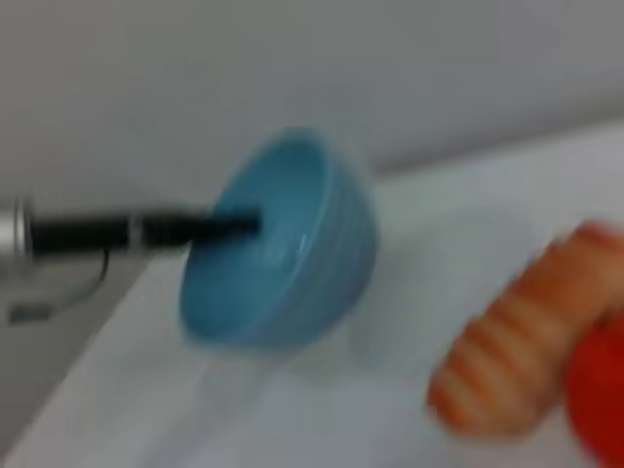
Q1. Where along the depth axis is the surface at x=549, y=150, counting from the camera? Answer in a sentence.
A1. The surface at x=549, y=150 is at a depth of 460 millimetres.

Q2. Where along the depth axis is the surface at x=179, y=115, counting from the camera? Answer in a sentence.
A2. The surface at x=179, y=115 is at a depth of 635 millimetres.

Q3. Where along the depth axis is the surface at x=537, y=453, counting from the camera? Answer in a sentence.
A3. The surface at x=537, y=453 is at a depth of 301 millimetres.

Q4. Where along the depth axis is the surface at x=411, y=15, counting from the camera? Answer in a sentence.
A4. The surface at x=411, y=15 is at a depth of 427 millimetres.

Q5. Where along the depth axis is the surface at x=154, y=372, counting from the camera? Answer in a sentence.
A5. The surface at x=154, y=372 is at a depth of 646 millimetres.

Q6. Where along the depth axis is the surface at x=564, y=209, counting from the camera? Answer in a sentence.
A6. The surface at x=564, y=209 is at a depth of 406 millimetres.

